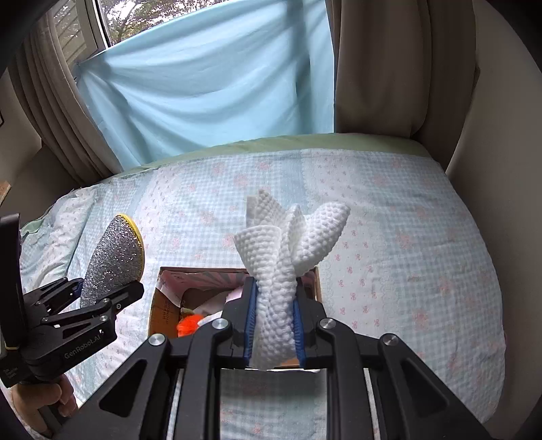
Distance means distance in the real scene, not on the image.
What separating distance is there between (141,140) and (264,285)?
123.2 cm

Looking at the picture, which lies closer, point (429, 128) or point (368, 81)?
point (368, 81)

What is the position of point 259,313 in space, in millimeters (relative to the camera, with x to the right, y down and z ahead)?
(-6, 43, 104)

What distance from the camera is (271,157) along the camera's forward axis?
65.4 centimetres

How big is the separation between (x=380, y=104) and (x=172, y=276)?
0.84 meters

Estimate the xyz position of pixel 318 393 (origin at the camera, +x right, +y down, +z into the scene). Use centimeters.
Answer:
(8.8, 30.4, 29.6)

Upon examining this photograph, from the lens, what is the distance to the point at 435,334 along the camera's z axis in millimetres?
299

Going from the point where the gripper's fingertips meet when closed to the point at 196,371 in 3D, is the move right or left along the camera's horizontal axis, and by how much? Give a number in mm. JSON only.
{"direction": "left", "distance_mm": 26}

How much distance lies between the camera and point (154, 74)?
626 mm

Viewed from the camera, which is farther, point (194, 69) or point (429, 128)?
point (194, 69)

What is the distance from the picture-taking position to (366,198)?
0.52 metres

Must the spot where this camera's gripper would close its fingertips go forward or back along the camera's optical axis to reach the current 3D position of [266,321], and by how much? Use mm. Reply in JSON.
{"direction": "back", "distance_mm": 29}

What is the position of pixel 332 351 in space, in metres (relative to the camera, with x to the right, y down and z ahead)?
(0.024, 0.046, 0.068)

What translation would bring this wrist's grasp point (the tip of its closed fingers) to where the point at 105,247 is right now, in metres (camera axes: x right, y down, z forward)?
(-0.151, -0.022, 0.015)

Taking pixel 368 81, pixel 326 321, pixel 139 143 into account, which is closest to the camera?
pixel 326 321

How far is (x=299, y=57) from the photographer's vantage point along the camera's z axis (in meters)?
0.62

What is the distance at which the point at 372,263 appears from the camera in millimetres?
423

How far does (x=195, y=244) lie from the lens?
1.716 ft

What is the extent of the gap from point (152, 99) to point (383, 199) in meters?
1.06

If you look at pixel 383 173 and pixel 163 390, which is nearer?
pixel 163 390

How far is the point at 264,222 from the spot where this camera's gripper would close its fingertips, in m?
0.04

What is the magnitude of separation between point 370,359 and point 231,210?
0.53 metres

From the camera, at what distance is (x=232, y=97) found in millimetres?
774

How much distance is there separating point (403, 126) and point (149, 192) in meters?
1.01

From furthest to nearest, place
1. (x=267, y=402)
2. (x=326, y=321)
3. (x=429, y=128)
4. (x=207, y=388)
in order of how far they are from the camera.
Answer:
(x=429, y=128) → (x=267, y=402) → (x=326, y=321) → (x=207, y=388)

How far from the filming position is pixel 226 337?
7.6 cm
